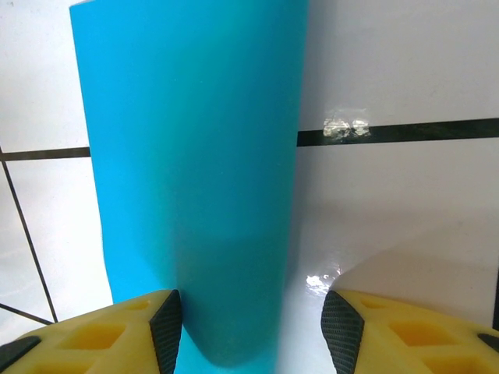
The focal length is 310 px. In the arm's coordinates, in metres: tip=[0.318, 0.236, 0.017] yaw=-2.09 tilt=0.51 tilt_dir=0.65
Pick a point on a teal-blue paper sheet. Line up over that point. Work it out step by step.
Teal-blue paper sheet: pixel (191, 82)
Where the gripper would land: (256, 303)
Gap right in the image ≈ -0.015 m
Gap up in the image ≈ 0.064 m
Image right, in the arm's axes = (cos(yaw), sin(yaw)) = (cos(-2.09), sin(-2.09)) = (-0.496, -0.868)
Image up, in the arm's axes = (-sin(yaw), cos(yaw)) = (0.868, -0.496)
Move = gap right × image right + gap up × image up = -0.015 × (-0.496, -0.868) + 0.064 × (0.868, -0.496) = (0.063, -0.019) m
Target = tip + move = (0.318, 0.236) + (0.063, -0.019) = (0.381, 0.217) m
Distance to move = √(0.063² + (-0.019)²) = 0.066 m
Already lined up (within 0.02 m)? 0.066 ≥ 0.02, so no
